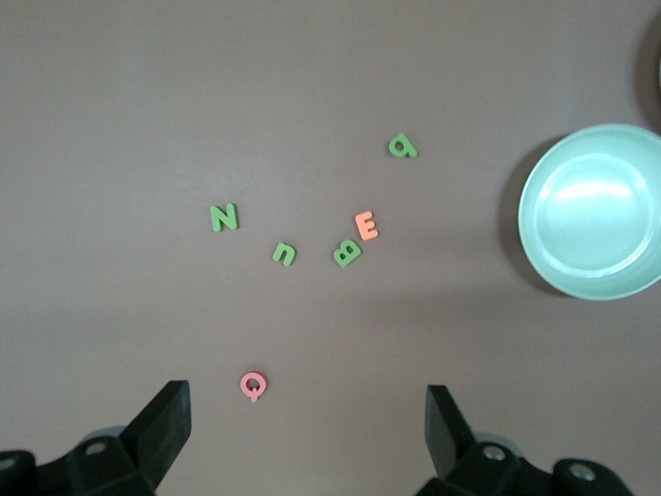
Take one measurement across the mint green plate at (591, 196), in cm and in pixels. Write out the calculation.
Actual span ≈ 19.6 cm
Edges: (589, 128), (589, 299)
Apparent span = 299 - 128 = 171 px
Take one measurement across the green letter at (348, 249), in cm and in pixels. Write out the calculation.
Actual span ≈ 3.3 cm
Edges: (336, 262), (355, 243)
Apparent span = √((355 - 336)² + (262 - 243)²) = 27 px
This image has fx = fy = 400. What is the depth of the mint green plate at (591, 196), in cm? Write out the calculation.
Distance from the camera = focal length · actual span / apparent span = 400 · 19.6 / 171 = 45.8 cm
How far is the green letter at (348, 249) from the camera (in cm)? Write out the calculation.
Distance from the camera = focal length · actual span / apparent span = 400 · 3.3 / 27 = 48.9 cm
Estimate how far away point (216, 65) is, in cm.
47.9
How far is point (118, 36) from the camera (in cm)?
47.9
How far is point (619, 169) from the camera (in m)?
0.47
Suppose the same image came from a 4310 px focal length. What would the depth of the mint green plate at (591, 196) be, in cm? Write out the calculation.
Distance from the camera = focal length · actual span / apparent span = 4310 · 19.6 / 171 = 494.0 cm
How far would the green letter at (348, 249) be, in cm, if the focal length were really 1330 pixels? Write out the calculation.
Distance from the camera = focal length · actual span / apparent span = 1330 · 3.3 / 27 = 162.6 cm
